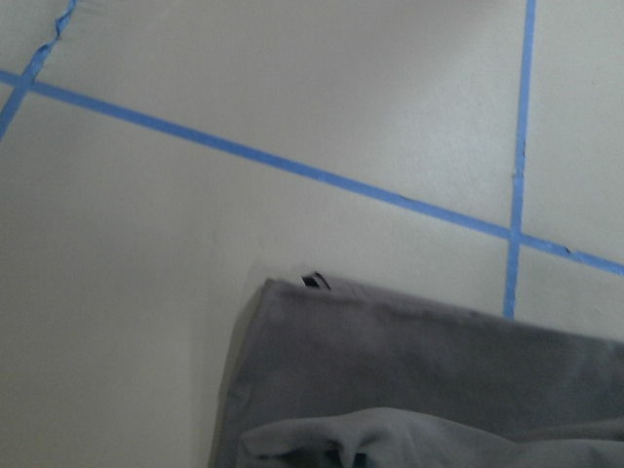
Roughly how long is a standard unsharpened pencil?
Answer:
About 19 cm
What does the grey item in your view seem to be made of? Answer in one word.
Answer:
Fabric
What distance is the spot near 420,380 from the camera at? No need to be exact.
Answer:
33 centimetres
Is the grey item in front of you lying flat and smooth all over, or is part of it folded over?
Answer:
Partly folded over
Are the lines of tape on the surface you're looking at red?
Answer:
No, the tape lines are blue.
Distance of the surface at 163,350 from the lens? No need to be exact.
Answer:
30 centimetres
